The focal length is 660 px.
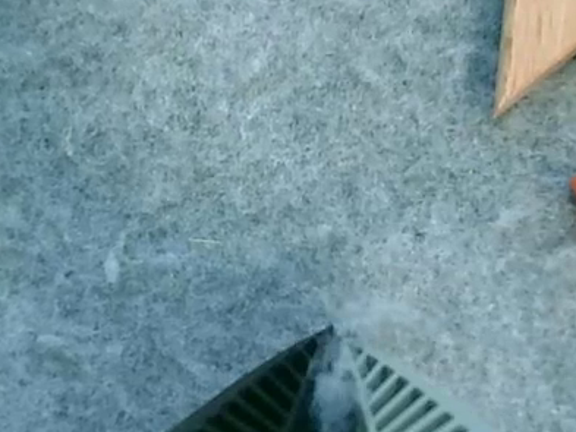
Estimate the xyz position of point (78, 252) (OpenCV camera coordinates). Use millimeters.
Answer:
(-44, 8, 147)

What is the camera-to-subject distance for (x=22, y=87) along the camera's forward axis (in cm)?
15.5

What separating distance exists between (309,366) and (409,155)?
0.157 ft

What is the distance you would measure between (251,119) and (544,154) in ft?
0.200

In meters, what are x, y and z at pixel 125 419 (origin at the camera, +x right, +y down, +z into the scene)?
(-0.033, 0.042, 0.140)

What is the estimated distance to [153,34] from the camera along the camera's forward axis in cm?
15.0

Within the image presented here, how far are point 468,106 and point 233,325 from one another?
6.6 cm

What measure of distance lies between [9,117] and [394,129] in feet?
0.278

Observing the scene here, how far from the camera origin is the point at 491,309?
0.416ft

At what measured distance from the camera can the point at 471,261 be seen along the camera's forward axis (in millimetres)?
129

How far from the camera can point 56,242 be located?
0.148 metres

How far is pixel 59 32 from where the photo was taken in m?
0.155

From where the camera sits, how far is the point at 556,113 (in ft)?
0.425

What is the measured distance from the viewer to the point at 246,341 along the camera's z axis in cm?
13.6

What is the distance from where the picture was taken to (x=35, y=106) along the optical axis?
0.504 feet

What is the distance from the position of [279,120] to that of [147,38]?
35 millimetres

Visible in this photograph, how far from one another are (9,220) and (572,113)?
121 mm

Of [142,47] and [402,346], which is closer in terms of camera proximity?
[402,346]

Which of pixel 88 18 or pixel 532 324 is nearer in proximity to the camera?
pixel 532 324

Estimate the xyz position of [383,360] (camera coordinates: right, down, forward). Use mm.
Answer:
(16, 25, 113)

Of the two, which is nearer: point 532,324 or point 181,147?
point 532,324
